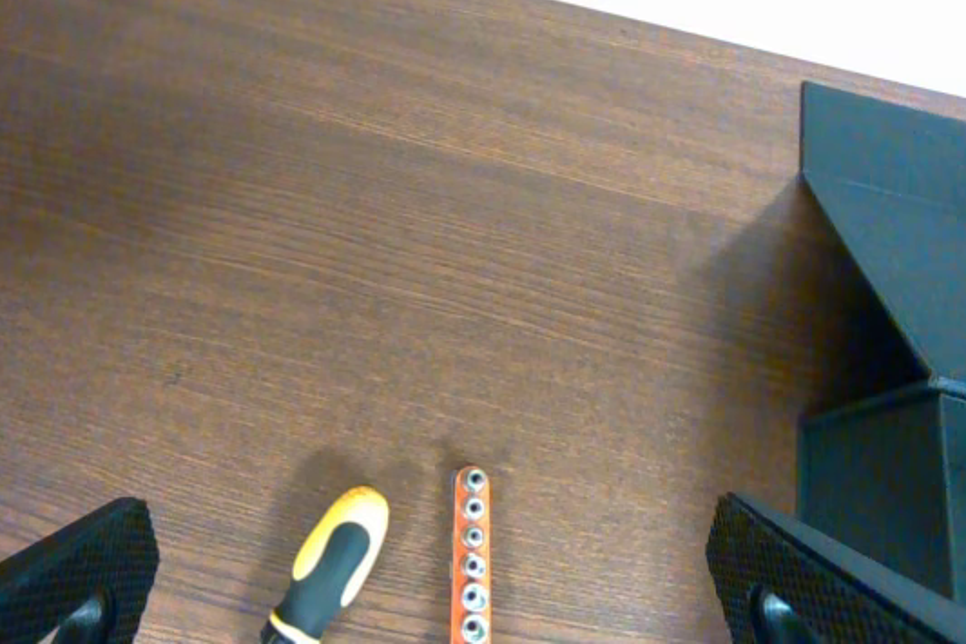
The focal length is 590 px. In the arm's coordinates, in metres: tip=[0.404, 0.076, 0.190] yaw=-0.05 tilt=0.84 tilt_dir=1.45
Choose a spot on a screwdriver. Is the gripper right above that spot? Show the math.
Screwdriver: at (345, 541)
Spot straight below the gripper: (402, 543)
Gap right in the image ≈ -0.025 m
Gap up in the image ≈ 0.000 m
Image right, in the arm's axes = (cos(yaw), sin(yaw)) = (cos(-0.05), sin(-0.05)) = (0.999, -0.050)
Image up, in the arm's axes = (-sin(yaw), cos(yaw)) = (0.050, 0.999)
Move = gap right · image right + gap up · image up = -0.025 · (0.999, -0.050) + 0.000 · (0.050, 0.999) = (-0.025, 0.001) m
New position = tip + move = (0.404, 0.076) + (-0.025, 0.001) = (0.379, 0.077) m
Distance to move = √((-0.025)² + 0.001²) = 0.025 m
Lined up (within 0.02 m)? 0.025 ≥ 0.02, so no
